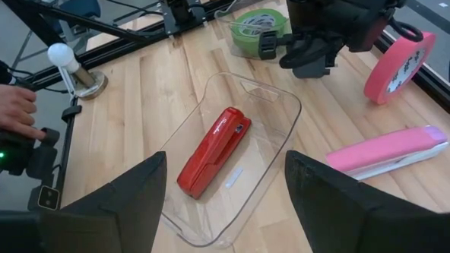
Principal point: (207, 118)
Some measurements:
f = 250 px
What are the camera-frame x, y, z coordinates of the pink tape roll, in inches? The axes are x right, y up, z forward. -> [11.0, 3.3, 13.6]
